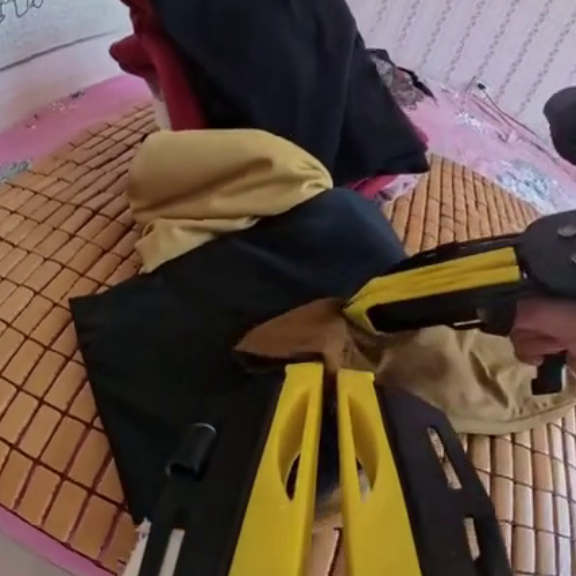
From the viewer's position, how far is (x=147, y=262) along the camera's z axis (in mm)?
305

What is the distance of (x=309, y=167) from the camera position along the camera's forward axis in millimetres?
325

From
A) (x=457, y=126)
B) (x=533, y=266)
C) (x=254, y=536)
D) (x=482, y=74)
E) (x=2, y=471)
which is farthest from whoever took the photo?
(x=482, y=74)

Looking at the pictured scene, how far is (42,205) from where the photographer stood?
0.395m

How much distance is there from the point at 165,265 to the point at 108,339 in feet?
0.250

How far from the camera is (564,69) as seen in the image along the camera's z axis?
52.81 inches

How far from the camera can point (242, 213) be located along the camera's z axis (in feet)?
1.051

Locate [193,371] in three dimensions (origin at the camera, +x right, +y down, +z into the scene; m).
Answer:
(-0.067, 0.056, 0.259)

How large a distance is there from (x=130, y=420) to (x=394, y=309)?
18.3cm

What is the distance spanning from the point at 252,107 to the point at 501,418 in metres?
0.353

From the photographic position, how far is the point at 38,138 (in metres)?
0.503

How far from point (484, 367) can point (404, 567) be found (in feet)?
1.017

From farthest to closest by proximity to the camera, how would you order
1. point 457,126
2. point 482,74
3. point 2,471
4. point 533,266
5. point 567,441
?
point 482,74, point 457,126, point 567,441, point 2,471, point 533,266

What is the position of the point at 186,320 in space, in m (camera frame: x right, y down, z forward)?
(-0.076, 0.022, 0.284)

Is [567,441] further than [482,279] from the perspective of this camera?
Yes

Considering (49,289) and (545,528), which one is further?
(49,289)

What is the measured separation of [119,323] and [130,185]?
12.2cm

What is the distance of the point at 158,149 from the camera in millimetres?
300

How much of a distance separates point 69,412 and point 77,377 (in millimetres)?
29

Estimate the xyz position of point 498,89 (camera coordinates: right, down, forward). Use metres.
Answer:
(0.945, -0.992, 1.540)

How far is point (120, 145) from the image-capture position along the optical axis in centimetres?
51.6

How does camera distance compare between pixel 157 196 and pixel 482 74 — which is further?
pixel 482 74

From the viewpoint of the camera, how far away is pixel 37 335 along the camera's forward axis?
11.09 inches
